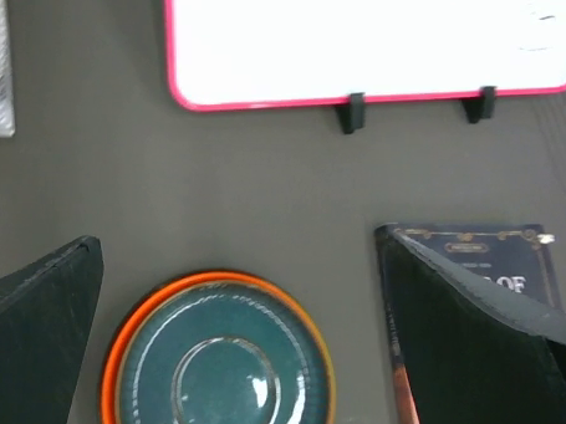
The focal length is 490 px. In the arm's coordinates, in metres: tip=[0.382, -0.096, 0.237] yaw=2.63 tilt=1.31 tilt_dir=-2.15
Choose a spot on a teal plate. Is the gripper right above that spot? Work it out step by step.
Teal plate: pixel (227, 382)
Spot straight below the gripper: (174, 330)
Gap right in the image ≈ 0.037 m
Gap up in the image ≈ -0.031 m
Image right, in the arm's axes = (cos(yaw), sin(yaw)) = (cos(2.63), sin(2.63)) = (-0.872, 0.490)
Image up, in the arm's axes = (-sin(yaw), cos(yaw)) = (-0.490, -0.872)
Move = gap right × image right + gap up × image up = 0.037 × (-0.872, 0.490) + (-0.031) × (-0.490, -0.872) = (-0.017, 0.045) m
New position = tip + move = (0.382, -0.096) + (-0.017, 0.045) = (0.365, -0.051) m
Length of the move = √((-0.017)² + 0.045²) = 0.048 m
Lined up (within 0.02 m)? 0.048 ≥ 0.02, so no
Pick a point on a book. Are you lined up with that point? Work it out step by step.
Book: pixel (511, 255)
Spot straight below the gripper: (174, 330)
Gap right in the image ≈ 0.280 m
Gap up in the image ≈ 0.070 m
Image right, in the arm's axes = (cos(yaw), sin(yaw)) = (cos(2.63), sin(2.63)) = (-0.872, 0.490)
Image up, in the arm's axes = (-sin(yaw), cos(yaw)) = (-0.490, -0.872)
Move = gap right × image right + gap up × image up = 0.280 × (-0.872, 0.490) + 0.070 × (-0.490, -0.872) = (-0.278, 0.076) m
New position = tip + move = (0.382, -0.096) + (-0.278, 0.076) = (0.104, -0.020) m
Length of the move = √((-0.278)² + 0.076²) = 0.288 m
Lined up (within 0.02 m)? 0.288 ≥ 0.02, so no
